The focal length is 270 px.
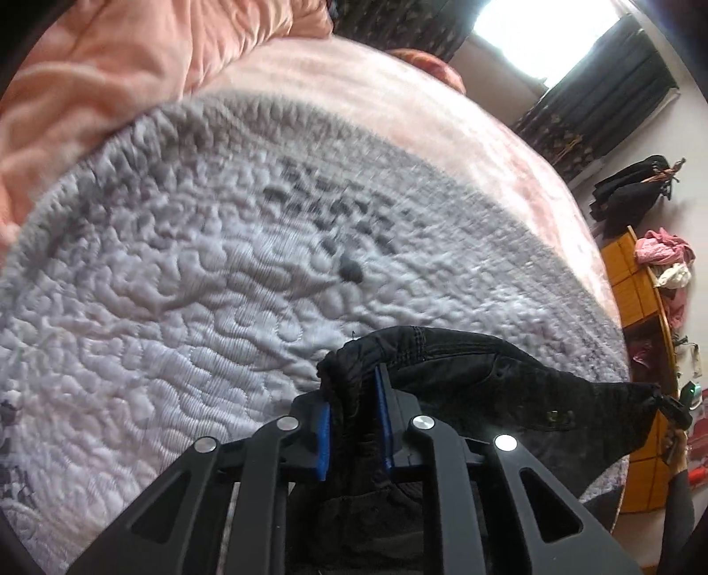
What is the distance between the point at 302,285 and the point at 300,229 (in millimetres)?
56

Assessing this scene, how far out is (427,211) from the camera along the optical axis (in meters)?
0.330

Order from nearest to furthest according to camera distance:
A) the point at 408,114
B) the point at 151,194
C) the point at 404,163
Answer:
the point at 151,194, the point at 404,163, the point at 408,114

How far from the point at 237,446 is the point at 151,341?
0.455 feet

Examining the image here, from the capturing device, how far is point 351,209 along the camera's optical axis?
0.274 metres

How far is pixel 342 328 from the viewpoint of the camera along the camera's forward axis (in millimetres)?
218

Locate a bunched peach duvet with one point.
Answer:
[111, 75]

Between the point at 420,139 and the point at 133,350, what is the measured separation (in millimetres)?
531

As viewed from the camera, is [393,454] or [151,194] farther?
[151,194]

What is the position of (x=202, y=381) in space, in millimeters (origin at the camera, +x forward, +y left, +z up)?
(159, 104, -56)

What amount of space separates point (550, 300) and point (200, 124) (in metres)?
0.574

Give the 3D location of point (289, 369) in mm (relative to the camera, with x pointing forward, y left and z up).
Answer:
(188, 47, -50)

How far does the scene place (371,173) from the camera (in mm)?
317

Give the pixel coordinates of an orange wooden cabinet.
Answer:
(633, 283)

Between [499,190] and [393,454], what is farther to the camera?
[499,190]

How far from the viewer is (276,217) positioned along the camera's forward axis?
0.765 ft

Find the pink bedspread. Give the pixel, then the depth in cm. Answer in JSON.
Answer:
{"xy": [376, 102], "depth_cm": 45.2}

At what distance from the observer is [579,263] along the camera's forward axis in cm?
58.1

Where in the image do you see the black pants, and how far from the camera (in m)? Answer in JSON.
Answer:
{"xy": [496, 389], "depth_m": 0.184}

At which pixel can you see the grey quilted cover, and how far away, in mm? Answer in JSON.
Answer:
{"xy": [155, 310], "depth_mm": 161}

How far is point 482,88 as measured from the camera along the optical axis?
193.5 centimetres

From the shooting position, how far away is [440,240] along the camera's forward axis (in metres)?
0.315
